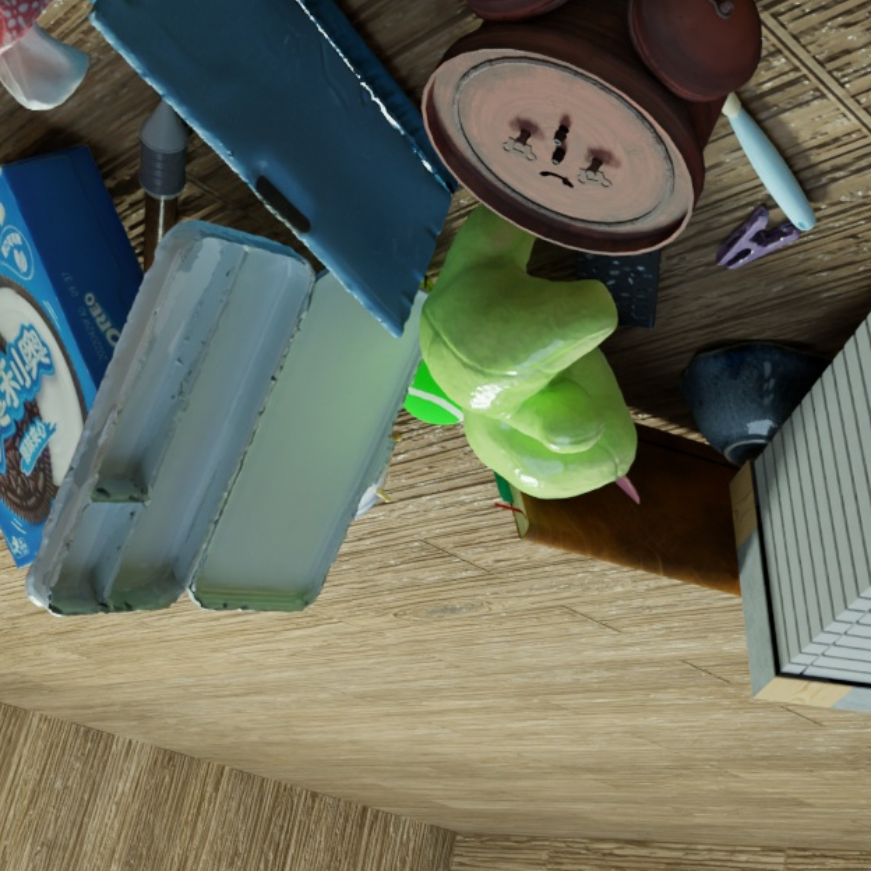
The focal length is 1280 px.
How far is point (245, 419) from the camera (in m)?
0.643
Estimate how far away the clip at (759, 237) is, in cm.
67.0
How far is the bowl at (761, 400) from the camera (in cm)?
80.7
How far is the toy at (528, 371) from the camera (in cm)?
71.0
